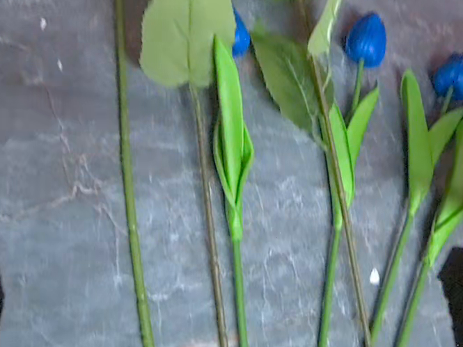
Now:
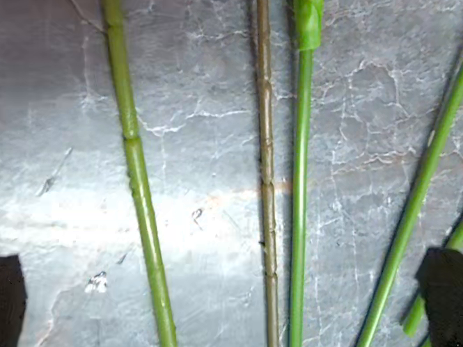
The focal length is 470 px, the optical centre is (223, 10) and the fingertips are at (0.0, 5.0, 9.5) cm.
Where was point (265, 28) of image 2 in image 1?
[212, 231]
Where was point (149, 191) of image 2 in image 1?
[151, 334]
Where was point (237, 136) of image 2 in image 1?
[202, 301]
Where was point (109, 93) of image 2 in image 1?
[129, 272]
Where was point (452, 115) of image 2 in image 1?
[333, 285]
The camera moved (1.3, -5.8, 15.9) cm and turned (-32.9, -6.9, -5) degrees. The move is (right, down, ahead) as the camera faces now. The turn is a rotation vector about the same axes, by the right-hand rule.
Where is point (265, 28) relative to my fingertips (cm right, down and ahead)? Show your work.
Match in image 1: (212, 231)
Lens distortion: small, but non-square pixels can throw off triangulation
Estimated depth ≈ 16.6 cm
Right of the camera = (x − centre x) × depth / focal length = (265 − 223) × 16.6 / 470 = 1.5 cm
Down from the camera = (y − centre y) × depth / focal length = (28 − 10) × 16.6 / 470 = 0.6 cm
Offset = (right, down, depth) − fingertips = (1.5, 0.6, 16.6) − (0.0, 5.0, 9.5) = (1.5, -4.4, 7.1) cm
If I closed now, would that point be between the fingertips? no
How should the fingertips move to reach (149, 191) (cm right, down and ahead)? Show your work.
Match in image 1: (151, 334)
Lens distortion: small, but non-square pixels can throw off triangulation
Estimated depth ≈ 15.6 cm
Right of the camera ≈ -2.5 cm
Down from the camera ≈ 5.6 cm
Offset = (right, down, depth) − fingertips = (-2.5, 5.6, 15.6) − (0.0, 5.0, 9.5) = (-2.5, 0.6, 6.1) cm
If I closed now, would that point be between the fingertips? no
